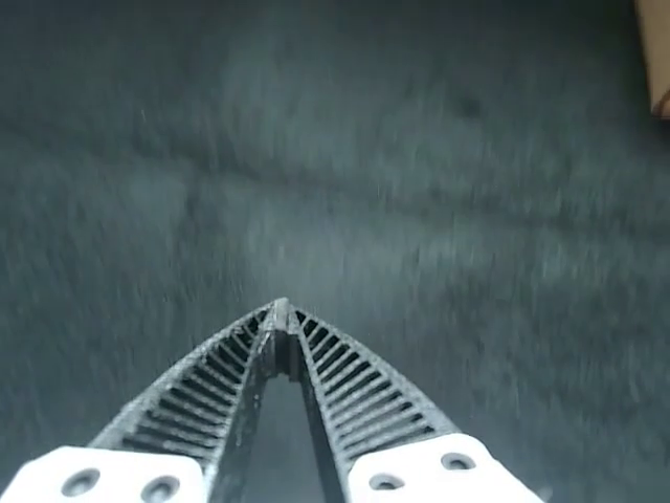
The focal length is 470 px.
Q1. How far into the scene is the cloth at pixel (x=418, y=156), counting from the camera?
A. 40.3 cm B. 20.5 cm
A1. B

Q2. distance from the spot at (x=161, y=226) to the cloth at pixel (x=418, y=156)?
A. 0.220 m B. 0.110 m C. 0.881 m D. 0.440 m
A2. B

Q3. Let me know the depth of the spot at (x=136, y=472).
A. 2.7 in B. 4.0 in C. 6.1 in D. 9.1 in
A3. A

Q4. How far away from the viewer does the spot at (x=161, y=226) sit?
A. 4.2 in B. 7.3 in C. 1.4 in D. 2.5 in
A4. B

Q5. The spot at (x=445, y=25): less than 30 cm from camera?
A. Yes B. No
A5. A

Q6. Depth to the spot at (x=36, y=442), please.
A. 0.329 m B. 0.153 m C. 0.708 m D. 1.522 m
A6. B

